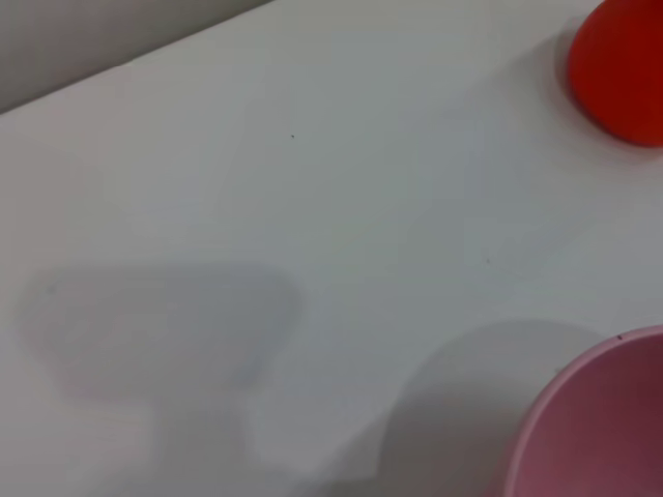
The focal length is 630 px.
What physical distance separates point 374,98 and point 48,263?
6.58 inches

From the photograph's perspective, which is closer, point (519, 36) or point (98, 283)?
point (98, 283)

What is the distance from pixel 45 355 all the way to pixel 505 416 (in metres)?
0.175

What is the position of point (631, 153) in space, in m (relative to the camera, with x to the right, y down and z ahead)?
(0.153, -0.049, 0.319)

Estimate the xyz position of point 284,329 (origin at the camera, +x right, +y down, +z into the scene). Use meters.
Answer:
(-0.016, 0.031, 0.251)

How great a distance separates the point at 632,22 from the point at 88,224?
0.264 metres

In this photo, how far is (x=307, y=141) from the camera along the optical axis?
0.294 m

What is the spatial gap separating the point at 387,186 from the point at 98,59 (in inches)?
6.36

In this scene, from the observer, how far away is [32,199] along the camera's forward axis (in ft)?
0.856

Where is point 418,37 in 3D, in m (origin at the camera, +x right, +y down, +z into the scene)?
(0.049, -0.113, 0.335)

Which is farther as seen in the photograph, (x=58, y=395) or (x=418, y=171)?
(x=418, y=171)

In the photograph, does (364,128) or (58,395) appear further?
(364,128)

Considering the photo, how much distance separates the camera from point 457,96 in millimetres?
320

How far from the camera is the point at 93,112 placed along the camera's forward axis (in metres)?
0.285

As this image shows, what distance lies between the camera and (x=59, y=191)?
26.4 centimetres

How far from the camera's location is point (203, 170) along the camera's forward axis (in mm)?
279

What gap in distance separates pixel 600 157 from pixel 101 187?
23.6 centimetres

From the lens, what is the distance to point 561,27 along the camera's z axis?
1.160 ft

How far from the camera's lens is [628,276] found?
28.5cm

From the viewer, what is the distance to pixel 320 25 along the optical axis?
1.081 feet

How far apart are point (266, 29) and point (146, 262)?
14.2 cm
